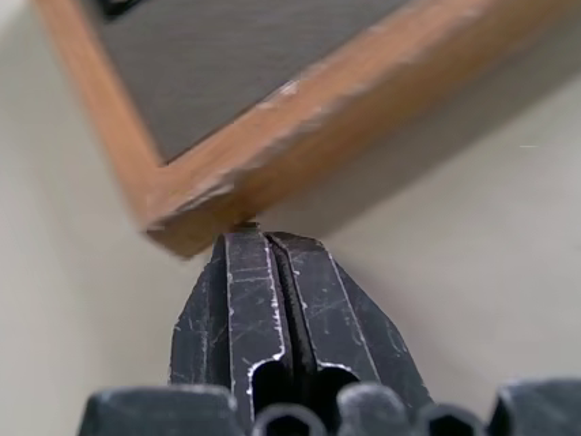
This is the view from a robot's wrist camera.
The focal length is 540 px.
> Tell me the distance from the viewpoint to the point at (568, 418).
The depth is 0.047 metres.
> What distance is the point at (451, 192) from the camera at?
Roughly 0.110 metres from the viewpoint.
> I'd like to know the distance between the point at (451, 192) and the point at (263, 86).
It comes to 0.042 metres.
> Depth to the point at (313, 316), please.
0.070 metres from the camera.
> Give the depth of the point at (295, 248) relative to the camera.
I'd say 0.089 metres.
> Tell me if the point at (248, 213) is nearer to the camera than 0.2 metres. (Y/N)
Y
> Give me the depth of the point at (233, 83).
Around 0.105 metres.
